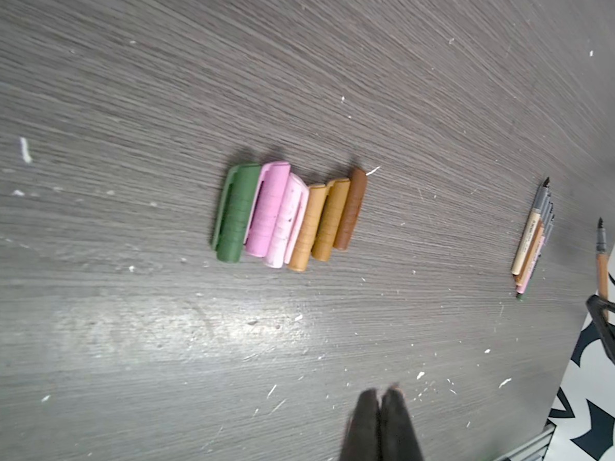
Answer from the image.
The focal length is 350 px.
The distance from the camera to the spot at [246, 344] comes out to 10 in.
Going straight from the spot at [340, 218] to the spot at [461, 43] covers 7 in.
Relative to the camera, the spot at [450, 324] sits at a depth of 15 in.
